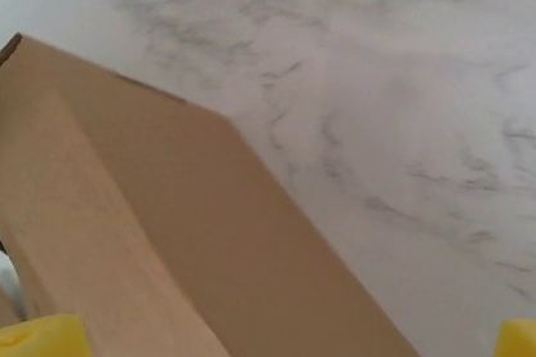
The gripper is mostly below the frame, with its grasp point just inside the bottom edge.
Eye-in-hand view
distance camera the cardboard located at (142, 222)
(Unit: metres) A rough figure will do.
approximately 0.15 meters
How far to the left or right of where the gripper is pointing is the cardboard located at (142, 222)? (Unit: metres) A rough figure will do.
0.05 meters left
